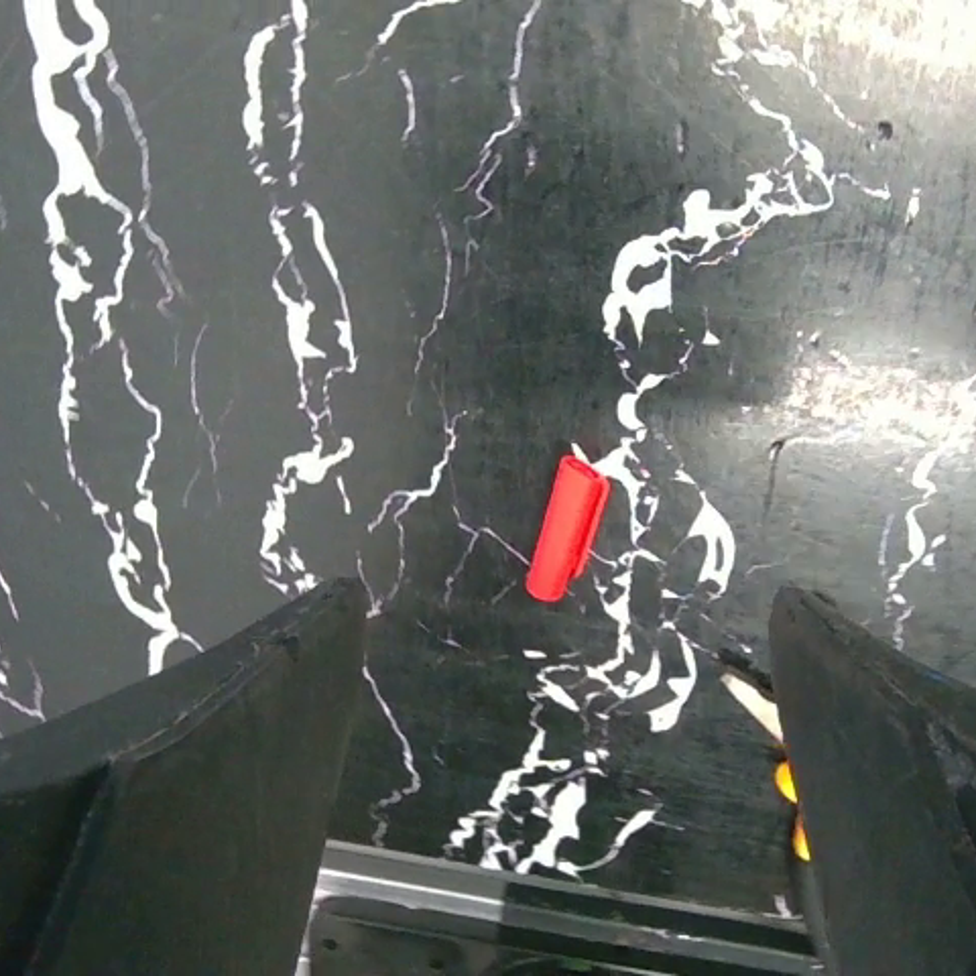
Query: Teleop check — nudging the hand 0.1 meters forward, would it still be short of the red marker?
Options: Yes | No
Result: No
